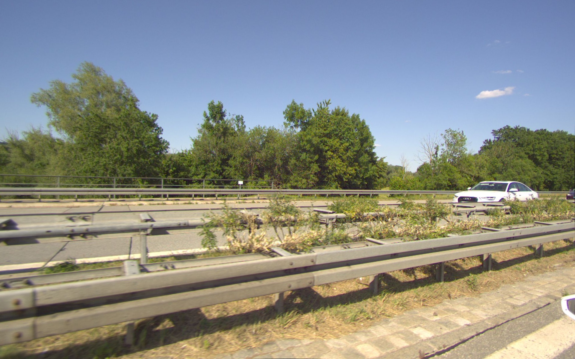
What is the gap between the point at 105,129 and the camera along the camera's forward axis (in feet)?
73.7

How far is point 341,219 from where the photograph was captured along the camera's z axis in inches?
194

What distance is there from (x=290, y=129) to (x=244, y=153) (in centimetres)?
568

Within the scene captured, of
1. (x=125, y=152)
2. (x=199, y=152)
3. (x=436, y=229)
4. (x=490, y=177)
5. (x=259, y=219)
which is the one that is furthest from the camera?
(x=490, y=177)

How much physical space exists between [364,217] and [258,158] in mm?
29635

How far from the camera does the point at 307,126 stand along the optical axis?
3372 cm

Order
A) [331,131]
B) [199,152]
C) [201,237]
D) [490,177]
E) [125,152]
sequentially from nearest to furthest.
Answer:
[201,237], [125,152], [199,152], [331,131], [490,177]

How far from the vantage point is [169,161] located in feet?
94.8

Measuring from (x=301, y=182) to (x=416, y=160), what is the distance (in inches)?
1914

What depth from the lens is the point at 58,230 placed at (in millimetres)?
2912

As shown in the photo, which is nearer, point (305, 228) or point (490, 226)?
point (305, 228)

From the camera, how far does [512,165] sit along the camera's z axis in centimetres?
7786

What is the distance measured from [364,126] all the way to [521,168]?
59976 millimetres

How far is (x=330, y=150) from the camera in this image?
37185 millimetres

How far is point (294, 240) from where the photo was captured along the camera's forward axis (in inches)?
116

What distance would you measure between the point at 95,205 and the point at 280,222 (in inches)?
479

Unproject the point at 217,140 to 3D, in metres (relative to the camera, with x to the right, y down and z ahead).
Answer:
(-7.73, -4.23, 31.41)

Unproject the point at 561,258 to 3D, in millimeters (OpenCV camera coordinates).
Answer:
(5527, 1513, 5998)

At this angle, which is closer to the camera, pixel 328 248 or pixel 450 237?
pixel 328 248

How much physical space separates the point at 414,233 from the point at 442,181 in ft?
204

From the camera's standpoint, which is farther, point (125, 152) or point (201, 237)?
point (125, 152)

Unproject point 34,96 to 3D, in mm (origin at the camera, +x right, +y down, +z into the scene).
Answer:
(-26329, -8405, 30399)

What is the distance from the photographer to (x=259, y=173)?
3603cm
